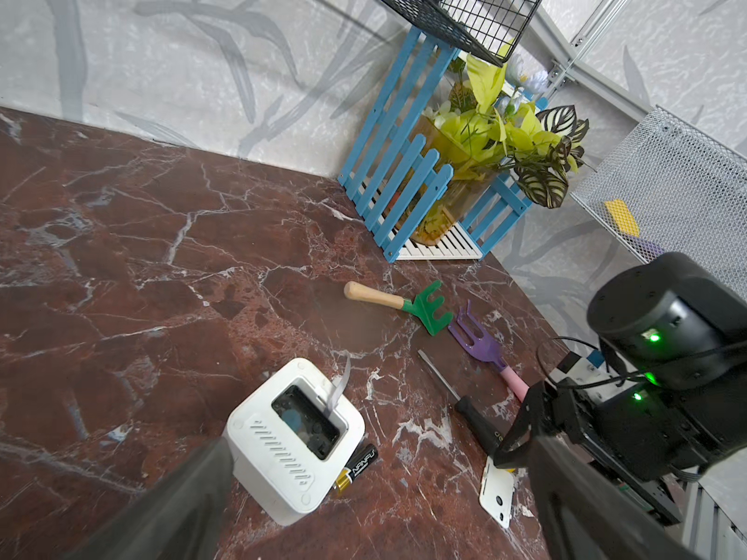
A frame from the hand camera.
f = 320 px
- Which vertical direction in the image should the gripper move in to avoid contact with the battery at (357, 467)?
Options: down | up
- up
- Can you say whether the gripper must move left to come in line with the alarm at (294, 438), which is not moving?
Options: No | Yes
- Yes
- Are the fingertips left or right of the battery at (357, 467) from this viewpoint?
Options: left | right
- right
